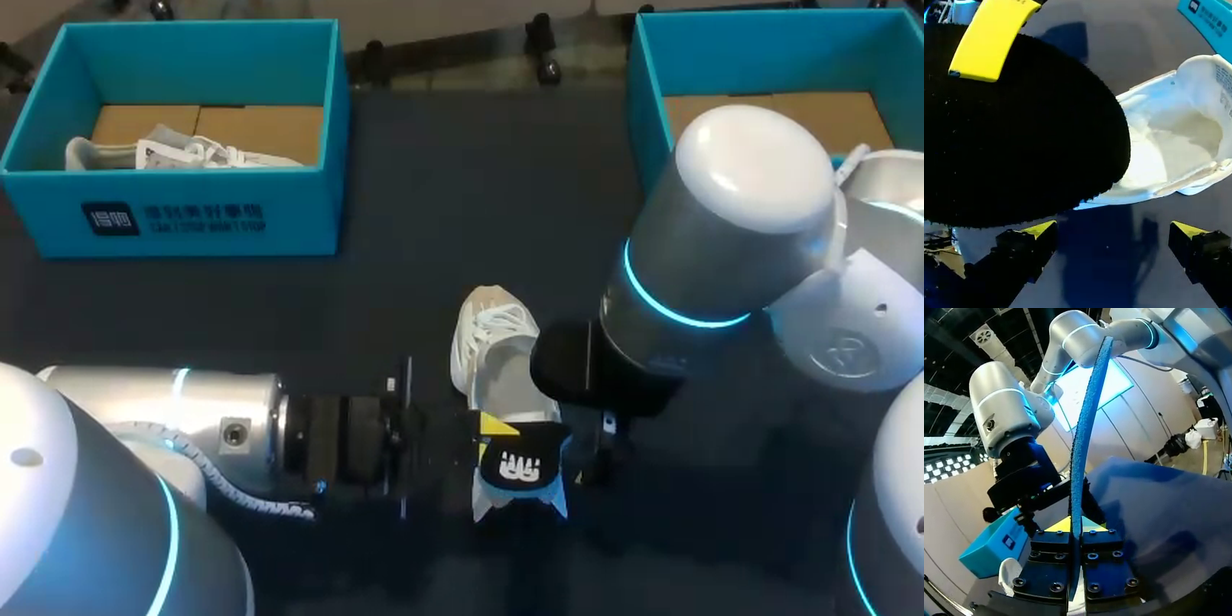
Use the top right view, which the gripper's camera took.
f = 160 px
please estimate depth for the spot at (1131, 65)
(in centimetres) 23.5cm
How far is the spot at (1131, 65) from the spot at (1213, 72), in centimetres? 20.9cm
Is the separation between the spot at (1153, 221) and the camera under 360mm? yes
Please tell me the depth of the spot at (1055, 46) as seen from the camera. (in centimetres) 28.2cm
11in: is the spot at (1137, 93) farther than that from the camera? no
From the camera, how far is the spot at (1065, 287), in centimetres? 16.4cm
